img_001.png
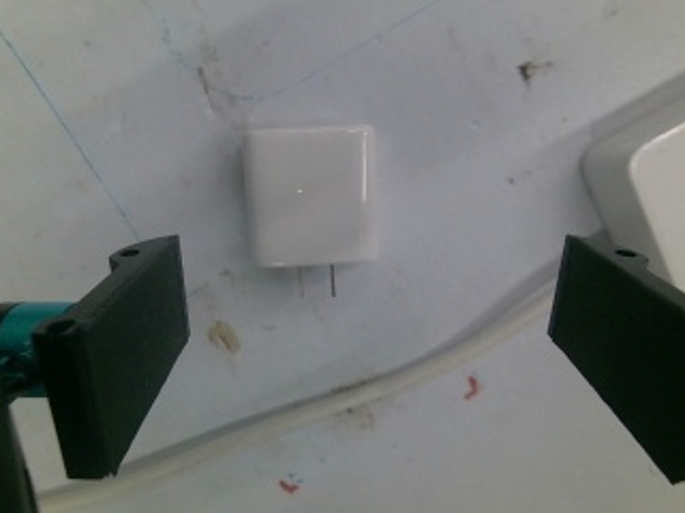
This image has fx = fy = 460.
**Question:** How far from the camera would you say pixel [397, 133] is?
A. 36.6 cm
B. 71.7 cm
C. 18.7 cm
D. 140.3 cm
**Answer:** C

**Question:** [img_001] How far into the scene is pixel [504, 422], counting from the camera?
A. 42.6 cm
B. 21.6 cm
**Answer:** B

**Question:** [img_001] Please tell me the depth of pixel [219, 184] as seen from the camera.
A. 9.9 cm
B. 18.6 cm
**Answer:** B

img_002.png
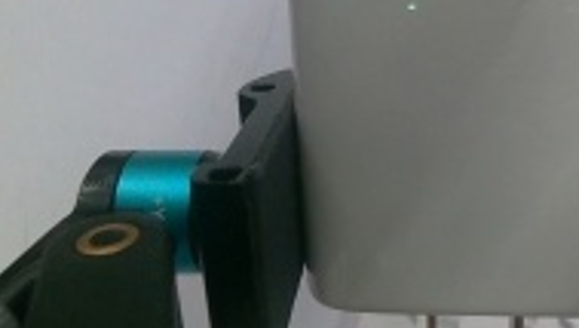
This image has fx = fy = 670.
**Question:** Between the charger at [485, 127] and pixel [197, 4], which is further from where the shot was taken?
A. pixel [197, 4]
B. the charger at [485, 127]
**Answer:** A

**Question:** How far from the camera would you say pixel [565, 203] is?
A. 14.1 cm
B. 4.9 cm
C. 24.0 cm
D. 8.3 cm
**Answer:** D

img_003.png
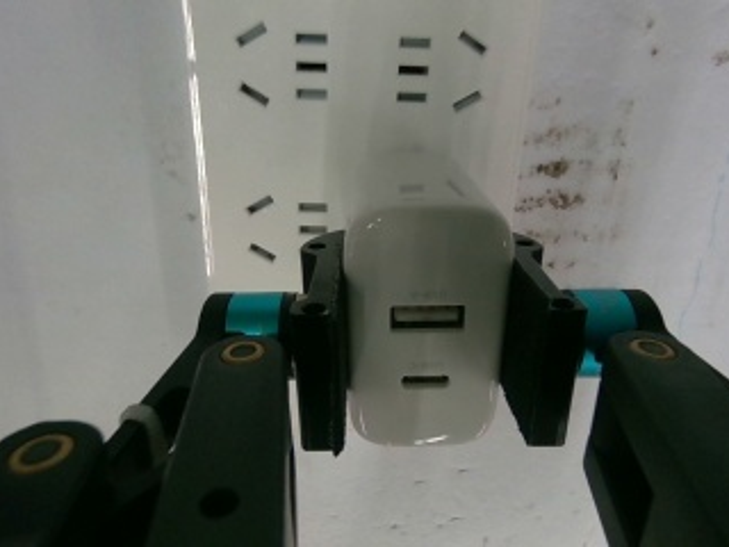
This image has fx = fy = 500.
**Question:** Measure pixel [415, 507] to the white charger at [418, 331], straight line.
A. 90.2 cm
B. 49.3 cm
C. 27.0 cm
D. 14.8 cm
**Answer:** D

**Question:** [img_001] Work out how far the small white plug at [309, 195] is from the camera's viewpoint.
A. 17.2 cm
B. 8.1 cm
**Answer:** A

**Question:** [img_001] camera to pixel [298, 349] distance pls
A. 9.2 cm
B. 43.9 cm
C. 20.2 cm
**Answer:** C

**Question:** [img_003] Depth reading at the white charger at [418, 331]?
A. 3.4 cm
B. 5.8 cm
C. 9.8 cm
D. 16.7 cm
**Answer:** C

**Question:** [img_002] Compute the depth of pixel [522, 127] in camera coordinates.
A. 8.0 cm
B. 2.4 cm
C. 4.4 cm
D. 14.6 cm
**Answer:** A

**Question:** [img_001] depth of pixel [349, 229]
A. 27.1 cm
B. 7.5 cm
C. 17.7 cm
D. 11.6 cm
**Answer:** C

